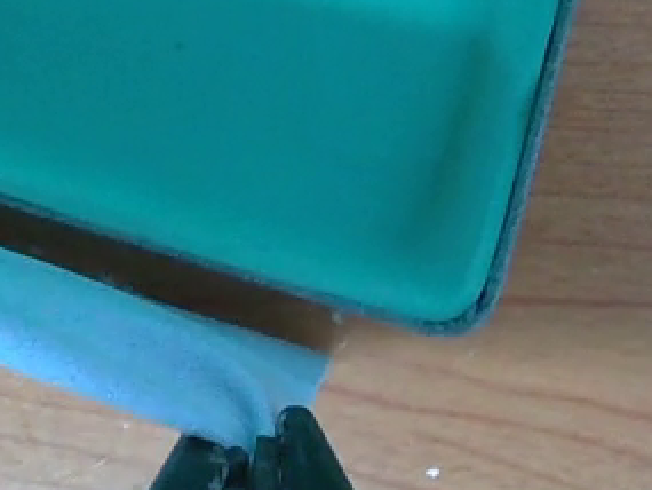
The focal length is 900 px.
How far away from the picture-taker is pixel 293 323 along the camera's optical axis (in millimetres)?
150

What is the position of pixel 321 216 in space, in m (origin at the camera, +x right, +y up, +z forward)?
(-0.001, 0.005, 0.145)

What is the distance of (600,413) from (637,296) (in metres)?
0.019

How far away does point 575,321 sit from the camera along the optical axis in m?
0.147

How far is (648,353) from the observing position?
5.78 inches

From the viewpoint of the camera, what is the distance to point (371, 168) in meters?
0.144

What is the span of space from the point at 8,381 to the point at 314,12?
81 millimetres

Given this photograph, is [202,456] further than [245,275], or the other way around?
[245,275]

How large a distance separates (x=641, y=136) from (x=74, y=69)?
9.2 centimetres

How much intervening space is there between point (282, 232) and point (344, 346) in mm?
21

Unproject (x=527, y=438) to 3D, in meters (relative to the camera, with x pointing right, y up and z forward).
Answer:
(0.031, -0.030, 0.149)

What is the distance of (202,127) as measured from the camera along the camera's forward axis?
0.477 feet

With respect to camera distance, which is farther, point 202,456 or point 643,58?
point 643,58

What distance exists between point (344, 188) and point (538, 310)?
0.036m

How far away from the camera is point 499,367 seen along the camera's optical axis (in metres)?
0.148

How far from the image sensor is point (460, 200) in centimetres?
13.7

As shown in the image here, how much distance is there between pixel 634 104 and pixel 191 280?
0.077 meters

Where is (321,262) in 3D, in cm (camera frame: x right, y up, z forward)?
(-0.1, -0.2, 14.0)

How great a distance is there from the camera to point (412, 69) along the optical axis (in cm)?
14.3

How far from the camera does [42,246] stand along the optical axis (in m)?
0.151

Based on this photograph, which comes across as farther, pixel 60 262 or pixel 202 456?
pixel 60 262
